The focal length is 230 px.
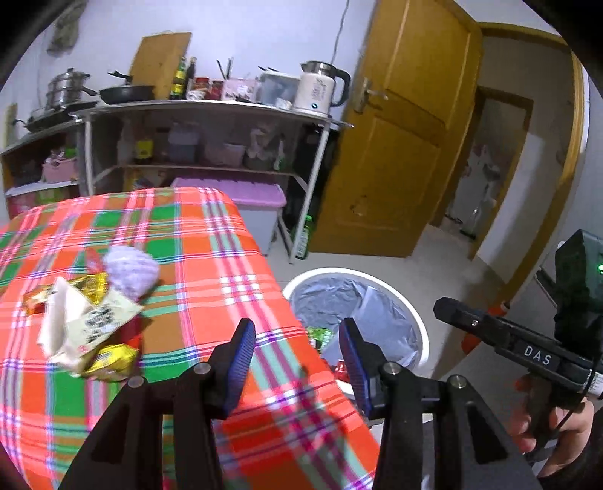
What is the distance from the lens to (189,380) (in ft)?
0.226

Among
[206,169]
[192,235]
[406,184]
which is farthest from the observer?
[406,184]

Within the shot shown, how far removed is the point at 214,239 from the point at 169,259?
0.078 m

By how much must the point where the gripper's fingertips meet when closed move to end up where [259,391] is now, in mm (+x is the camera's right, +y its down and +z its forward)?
(-32, 70, 38)

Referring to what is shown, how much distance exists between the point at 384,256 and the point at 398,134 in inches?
32.06

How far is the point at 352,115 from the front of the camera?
88.0cm

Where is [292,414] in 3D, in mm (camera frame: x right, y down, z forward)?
(-5, 121, 158)

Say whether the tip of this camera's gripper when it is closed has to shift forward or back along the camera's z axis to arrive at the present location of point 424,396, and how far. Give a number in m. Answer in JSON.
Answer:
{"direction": "back", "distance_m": 0.069}

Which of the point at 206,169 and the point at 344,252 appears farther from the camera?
the point at 344,252

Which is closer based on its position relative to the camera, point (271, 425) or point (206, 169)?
point (271, 425)

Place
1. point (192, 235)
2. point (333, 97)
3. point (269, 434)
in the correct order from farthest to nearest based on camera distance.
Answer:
point (333, 97) → point (192, 235) → point (269, 434)

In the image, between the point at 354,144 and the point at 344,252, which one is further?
the point at 344,252

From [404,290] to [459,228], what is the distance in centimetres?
222.9

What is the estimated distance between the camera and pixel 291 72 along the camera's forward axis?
37.54 inches

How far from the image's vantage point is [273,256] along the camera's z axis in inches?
47.79

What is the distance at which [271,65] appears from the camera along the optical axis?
2.948 ft

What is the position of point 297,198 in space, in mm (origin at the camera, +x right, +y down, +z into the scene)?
(-7, -350, 1216)

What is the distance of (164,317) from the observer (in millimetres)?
198

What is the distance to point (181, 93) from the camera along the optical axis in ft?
2.692

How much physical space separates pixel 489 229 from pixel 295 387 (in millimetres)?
2568

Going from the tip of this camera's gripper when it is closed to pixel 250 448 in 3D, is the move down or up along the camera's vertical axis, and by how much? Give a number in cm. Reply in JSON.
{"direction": "down", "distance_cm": 9.9}

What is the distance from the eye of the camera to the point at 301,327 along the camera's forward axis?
0.797 feet

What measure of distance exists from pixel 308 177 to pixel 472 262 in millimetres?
2000

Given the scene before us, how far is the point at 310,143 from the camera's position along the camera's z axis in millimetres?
1128

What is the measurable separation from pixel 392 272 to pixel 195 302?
1351mm

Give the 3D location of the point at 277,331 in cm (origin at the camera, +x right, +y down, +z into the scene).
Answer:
(-2.2, 6.7, 22.3)

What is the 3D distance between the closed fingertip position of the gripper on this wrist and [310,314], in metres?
0.326
